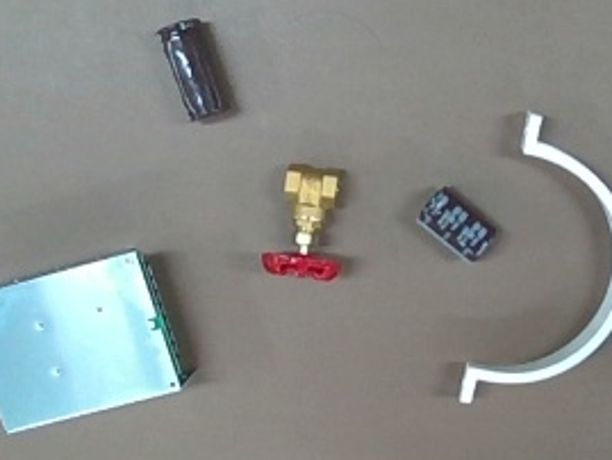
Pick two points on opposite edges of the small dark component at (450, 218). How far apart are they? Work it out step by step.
Actual size ≈ 4.9 cm
Endpoints: (429, 200), (486, 249)
Apparent size = √((486 − 429)² + (249 − 200)²) = 75 px
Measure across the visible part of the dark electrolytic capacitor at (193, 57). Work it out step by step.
Actual size ≈ 6.2 cm
Endpoints: (180, 23), (216, 117)
Apparent size = √((216 − 180)² + (117 − 23)²) = 101 px
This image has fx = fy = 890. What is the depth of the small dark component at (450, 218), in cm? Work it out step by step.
Distance from the camera = focal length × actual size ÷ apparent size = 890 × 4.9 ÷ 75 = 58.1 cm
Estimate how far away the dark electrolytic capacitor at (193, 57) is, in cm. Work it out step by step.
Distance from the camera = focal length × actual size ÷ apparent size = 890 × 6.2 ÷ 101 = 54.6 cm
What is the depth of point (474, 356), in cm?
61.5
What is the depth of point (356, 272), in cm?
60.6
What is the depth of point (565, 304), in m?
0.60
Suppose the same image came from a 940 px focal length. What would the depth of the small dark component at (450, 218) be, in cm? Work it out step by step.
Distance from the camera = focal length × actual size ÷ apparent size = 940 × 4.9 ÷ 75 = 61.4 cm
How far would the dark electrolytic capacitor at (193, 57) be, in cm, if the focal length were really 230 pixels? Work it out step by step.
Distance from the camera = focal length × actual size ÷ apparent size = 230 × 6.2 ÷ 101 = 14.1 cm
